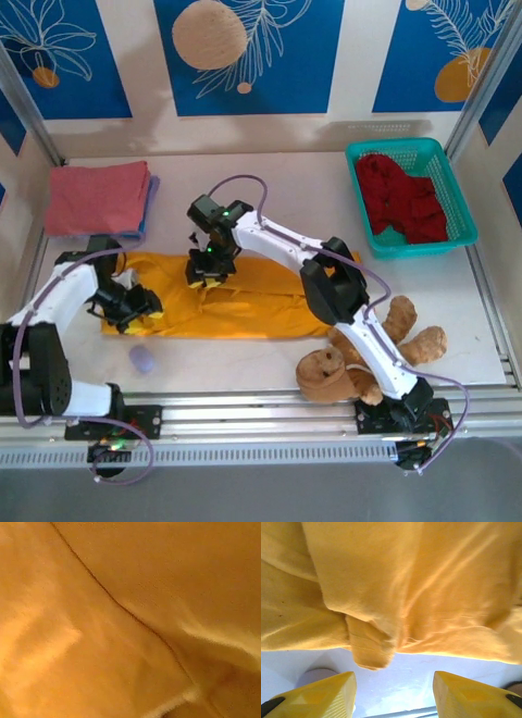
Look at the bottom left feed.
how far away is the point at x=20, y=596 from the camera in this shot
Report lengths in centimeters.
12.6
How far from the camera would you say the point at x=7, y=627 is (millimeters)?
136
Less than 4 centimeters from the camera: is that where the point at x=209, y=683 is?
nope
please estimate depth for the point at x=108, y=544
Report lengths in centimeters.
10.1
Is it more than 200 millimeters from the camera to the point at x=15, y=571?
nope
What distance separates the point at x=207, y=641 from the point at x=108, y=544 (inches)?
1.5
